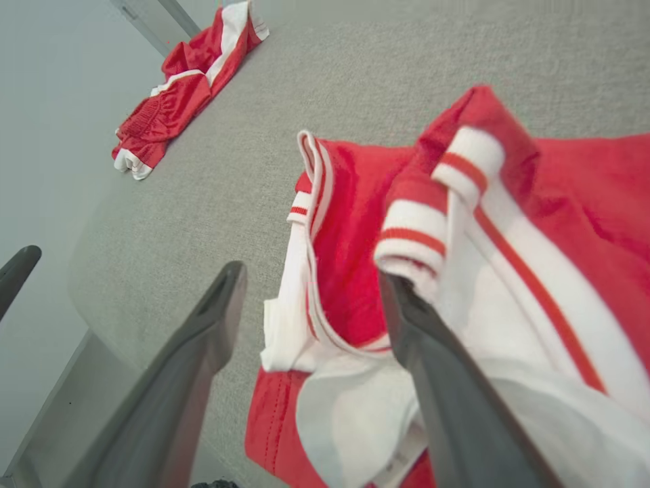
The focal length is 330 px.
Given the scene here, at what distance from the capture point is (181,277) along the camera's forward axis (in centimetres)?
26.3

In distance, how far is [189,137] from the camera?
0.365 m

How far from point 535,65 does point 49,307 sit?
3.626 ft

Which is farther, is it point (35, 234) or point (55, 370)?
point (55, 370)

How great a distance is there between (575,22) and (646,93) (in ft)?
0.203

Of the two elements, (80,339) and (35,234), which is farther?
(80,339)

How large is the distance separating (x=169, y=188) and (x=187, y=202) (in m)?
0.054

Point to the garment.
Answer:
(611, 204)

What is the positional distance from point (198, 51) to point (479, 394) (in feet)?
1.611

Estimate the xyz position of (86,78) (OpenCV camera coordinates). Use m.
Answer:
(-0.609, -0.423, 0.787)

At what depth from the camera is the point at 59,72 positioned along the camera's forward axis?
0.746m

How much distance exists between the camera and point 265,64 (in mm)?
350

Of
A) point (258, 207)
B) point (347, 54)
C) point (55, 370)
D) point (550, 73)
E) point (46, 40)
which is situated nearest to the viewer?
point (550, 73)

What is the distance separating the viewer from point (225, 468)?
0.596ft

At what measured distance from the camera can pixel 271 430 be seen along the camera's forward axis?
0.158 m

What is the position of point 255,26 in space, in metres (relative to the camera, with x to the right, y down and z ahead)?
(-0.083, -0.260, 0.386)

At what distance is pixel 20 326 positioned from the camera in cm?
78.6

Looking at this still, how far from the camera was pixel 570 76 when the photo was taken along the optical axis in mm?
160
